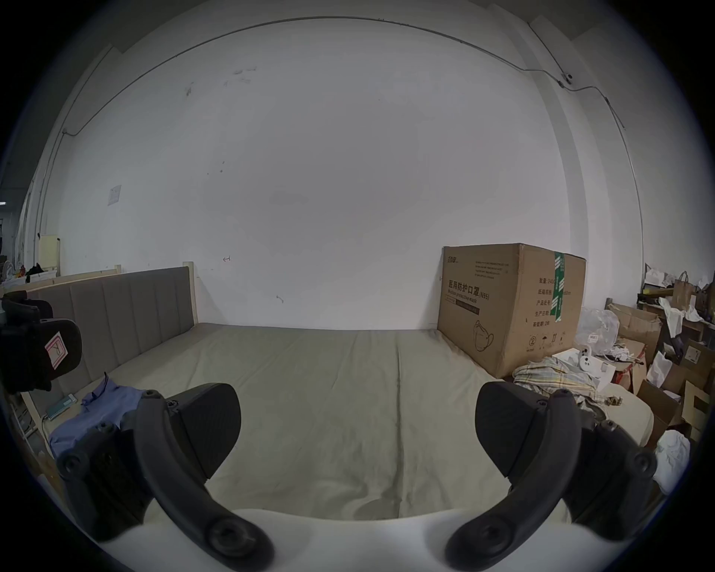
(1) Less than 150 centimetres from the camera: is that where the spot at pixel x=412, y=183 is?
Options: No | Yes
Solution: Yes
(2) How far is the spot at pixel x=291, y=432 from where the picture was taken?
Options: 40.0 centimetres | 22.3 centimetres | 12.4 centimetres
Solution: 40.0 centimetres
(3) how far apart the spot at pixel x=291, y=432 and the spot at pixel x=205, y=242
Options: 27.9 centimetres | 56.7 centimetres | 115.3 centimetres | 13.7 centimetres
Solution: 115.3 centimetres
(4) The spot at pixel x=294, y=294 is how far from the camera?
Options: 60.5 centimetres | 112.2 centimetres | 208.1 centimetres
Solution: 112.2 centimetres
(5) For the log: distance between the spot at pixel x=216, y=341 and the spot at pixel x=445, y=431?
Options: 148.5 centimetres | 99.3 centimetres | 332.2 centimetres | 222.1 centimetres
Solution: 99.3 centimetres
